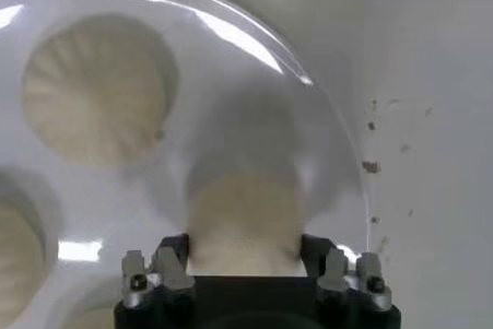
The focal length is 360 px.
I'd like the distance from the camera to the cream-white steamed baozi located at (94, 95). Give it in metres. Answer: Approx. 0.219 metres.
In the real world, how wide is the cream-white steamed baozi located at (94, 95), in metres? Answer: Approx. 0.085 metres.
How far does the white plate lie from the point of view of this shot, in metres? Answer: Approx. 0.233 metres.
